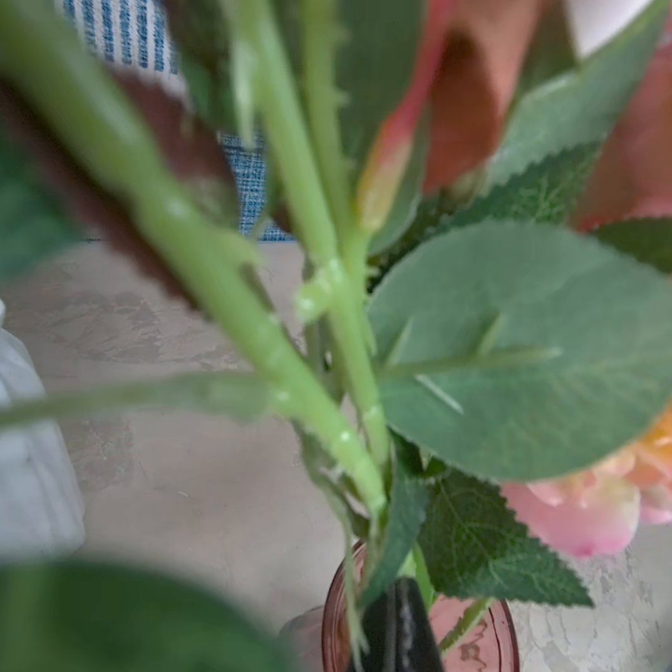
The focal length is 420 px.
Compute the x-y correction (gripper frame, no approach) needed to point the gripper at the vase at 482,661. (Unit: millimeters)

Right by 41 mm, then down by 120 mm

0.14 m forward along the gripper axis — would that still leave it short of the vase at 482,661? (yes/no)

No

